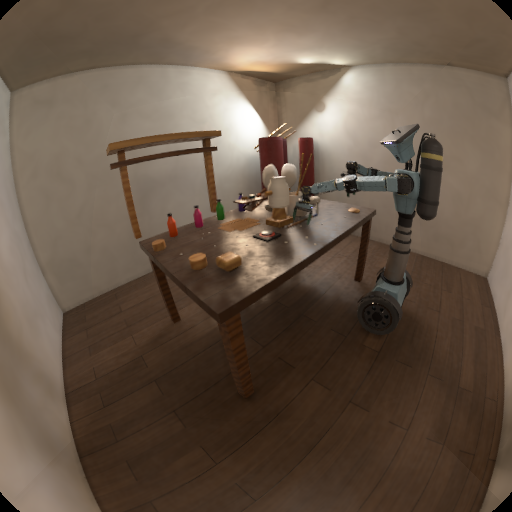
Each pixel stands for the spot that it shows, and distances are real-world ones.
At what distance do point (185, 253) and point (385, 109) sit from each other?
295.2cm

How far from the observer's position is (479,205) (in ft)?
4.794

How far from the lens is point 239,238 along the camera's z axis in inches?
48.09

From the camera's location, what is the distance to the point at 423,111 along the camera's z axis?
1558 millimetres

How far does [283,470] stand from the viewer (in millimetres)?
620

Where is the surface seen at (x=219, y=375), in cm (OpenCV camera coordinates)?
(-23.5, 76.9, 118.7)

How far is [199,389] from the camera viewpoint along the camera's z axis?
108.9 centimetres

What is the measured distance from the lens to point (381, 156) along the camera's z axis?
2272mm

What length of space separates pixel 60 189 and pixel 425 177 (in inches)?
119.38

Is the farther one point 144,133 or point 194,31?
point 144,133

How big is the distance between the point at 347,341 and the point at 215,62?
3416 millimetres

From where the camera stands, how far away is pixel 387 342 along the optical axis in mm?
1247

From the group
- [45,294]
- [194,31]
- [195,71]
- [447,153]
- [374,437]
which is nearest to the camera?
[374,437]

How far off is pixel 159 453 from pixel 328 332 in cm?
139.1

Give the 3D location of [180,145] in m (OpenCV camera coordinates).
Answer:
(-0.942, -1.378, 2.254)

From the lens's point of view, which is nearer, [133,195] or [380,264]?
[133,195]

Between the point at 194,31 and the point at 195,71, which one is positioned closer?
the point at 194,31

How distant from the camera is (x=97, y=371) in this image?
3.656 feet

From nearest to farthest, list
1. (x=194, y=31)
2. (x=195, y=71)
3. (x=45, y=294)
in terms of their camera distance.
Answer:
(x=194, y=31)
(x=45, y=294)
(x=195, y=71)

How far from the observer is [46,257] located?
4.793ft

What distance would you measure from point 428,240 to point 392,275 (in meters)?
1.691

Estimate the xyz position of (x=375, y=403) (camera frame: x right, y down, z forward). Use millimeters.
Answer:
(692, 854, 865)

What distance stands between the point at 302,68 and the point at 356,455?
4.100m
